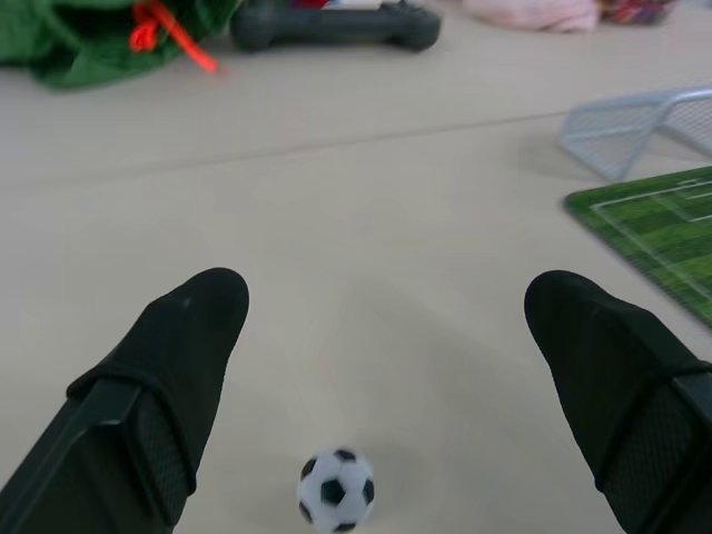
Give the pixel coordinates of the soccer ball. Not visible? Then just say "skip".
(336, 490)
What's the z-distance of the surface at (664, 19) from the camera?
Approximately 598 millimeters.
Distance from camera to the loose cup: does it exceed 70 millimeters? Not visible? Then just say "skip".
skip
